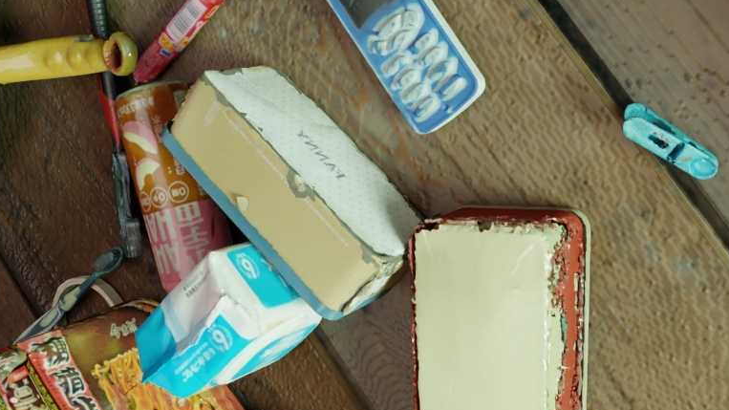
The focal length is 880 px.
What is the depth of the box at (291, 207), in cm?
54.7
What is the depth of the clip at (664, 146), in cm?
44.6
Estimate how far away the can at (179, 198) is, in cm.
62.4
